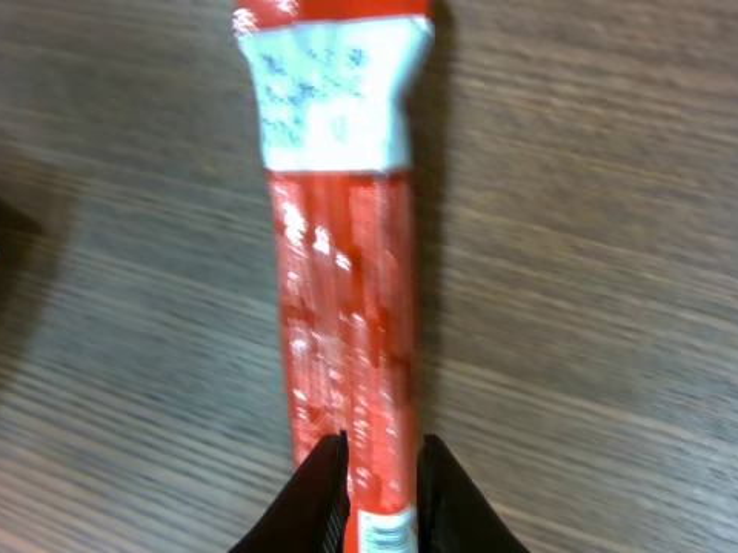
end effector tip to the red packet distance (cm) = 7
